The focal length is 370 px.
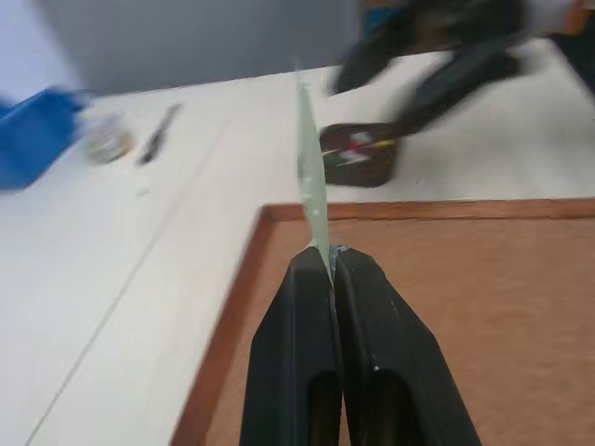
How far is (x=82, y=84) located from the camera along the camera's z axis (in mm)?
782

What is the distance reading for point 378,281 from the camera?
7.5 cm

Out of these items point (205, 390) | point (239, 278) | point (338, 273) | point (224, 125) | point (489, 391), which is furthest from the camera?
point (224, 125)

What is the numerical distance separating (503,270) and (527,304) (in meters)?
0.026

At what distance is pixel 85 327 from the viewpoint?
0.274 metres

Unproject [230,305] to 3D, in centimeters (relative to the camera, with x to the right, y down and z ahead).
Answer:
(-4.6, 5.5, 24.8)

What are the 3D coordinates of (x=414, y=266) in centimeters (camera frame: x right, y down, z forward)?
(7.7, 2.8, 24.3)

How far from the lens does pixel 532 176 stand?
289 millimetres

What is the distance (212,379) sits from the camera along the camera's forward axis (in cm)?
21.3

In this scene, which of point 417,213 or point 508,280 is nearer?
point 508,280

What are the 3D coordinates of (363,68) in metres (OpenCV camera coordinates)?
(0.047, -0.111, 0.260)

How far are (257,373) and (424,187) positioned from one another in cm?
27.4

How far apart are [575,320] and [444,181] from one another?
0.467 ft

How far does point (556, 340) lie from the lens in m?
0.190

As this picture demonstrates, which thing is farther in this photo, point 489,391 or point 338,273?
point 489,391

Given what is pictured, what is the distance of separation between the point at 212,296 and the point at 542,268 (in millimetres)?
219

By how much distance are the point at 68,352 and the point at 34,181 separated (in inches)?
13.24

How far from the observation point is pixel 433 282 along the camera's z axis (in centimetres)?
23.1

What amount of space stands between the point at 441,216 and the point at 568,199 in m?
0.085

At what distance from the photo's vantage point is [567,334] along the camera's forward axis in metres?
0.191

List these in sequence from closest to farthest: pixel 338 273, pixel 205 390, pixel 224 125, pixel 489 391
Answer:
pixel 338 273
pixel 489 391
pixel 205 390
pixel 224 125

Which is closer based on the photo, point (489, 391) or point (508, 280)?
point (489, 391)

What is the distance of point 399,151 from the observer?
1.128ft
